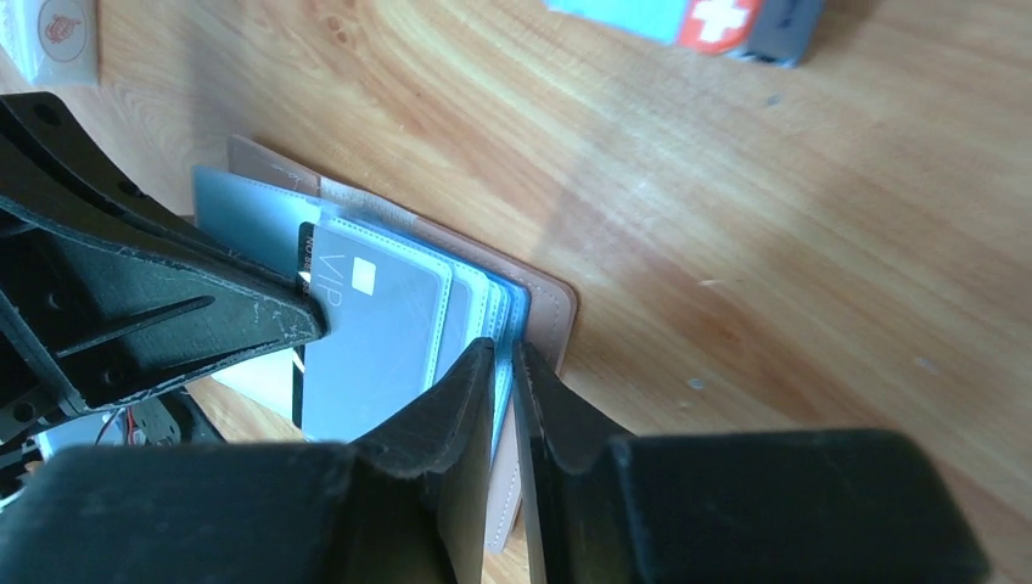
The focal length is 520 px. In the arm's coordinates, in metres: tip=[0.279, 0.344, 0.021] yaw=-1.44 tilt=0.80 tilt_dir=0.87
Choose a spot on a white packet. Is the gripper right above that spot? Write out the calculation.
White packet: pixel (48, 27)
Where the gripper would land: (497, 347)
Offset right in the image ≈ -0.248 m
Offset up in the image ≈ 0.107 m
Image right, in the arm's axes = (cos(yaw), sin(yaw)) = (cos(-1.44), sin(-1.44)) = (0.130, -0.991)
Image up, in the arm's axes = (-sin(yaw), cos(yaw)) = (0.991, 0.130)
Move = offset right × image right + offset up × image up = -0.248 × (0.130, -0.991) + 0.107 × (0.991, 0.130) = (0.074, 0.260) m
Goal = tip + move = (0.279, 0.344) + (0.074, 0.260) = (0.353, 0.604) m
Length of the move = √(0.074² + 0.260²) = 0.270 m
Lined up (within 0.02 m)? 0.270 ≥ 0.02, so no
